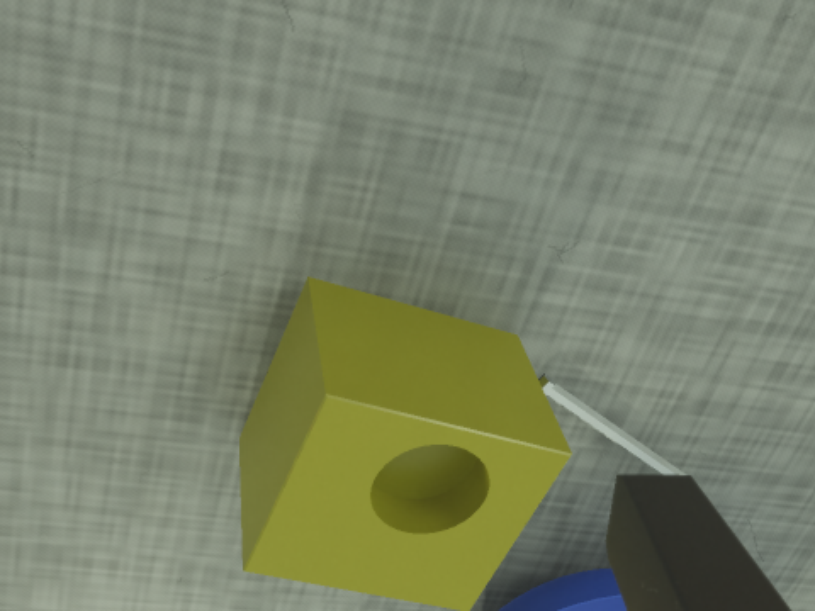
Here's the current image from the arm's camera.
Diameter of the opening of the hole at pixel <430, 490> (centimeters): 3
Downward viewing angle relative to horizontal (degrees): 56
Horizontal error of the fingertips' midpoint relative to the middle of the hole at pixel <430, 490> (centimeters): 10
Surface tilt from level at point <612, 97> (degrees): 0
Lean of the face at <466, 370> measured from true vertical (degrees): 0
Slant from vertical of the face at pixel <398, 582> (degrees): 90
